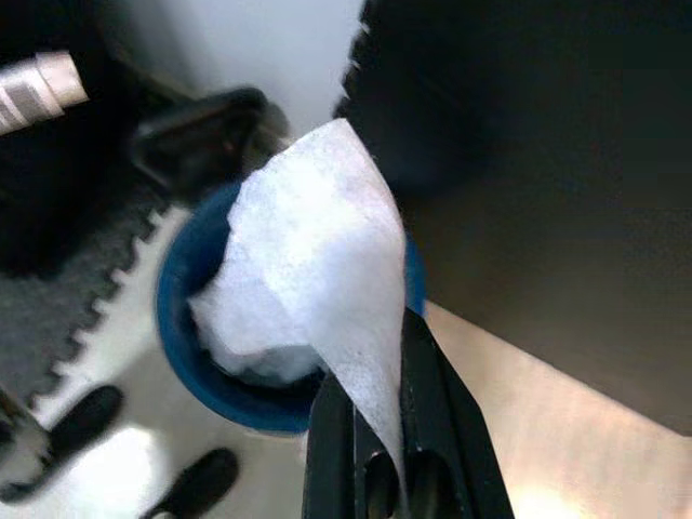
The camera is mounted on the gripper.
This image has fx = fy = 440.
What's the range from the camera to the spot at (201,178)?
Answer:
67.3 centimeters
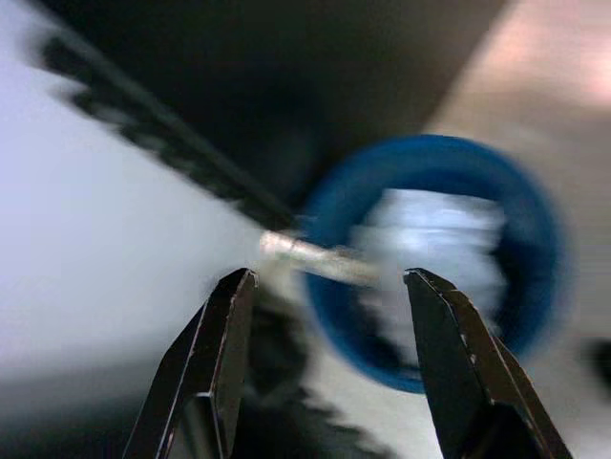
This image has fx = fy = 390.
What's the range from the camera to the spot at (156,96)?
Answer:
28.1 centimeters
